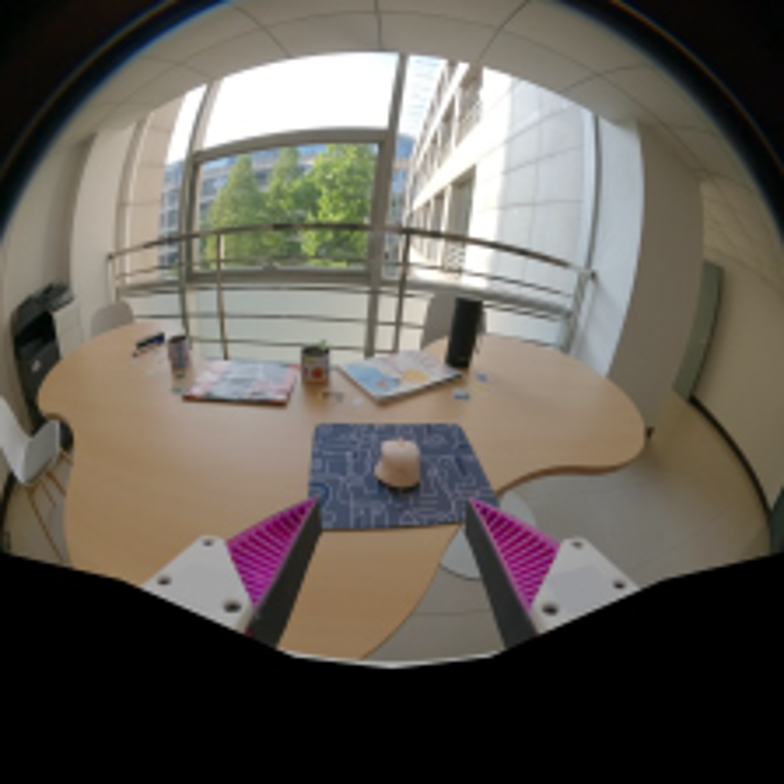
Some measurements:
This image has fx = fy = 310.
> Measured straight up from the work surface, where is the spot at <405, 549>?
0 millimetres.
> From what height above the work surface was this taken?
368 millimetres.
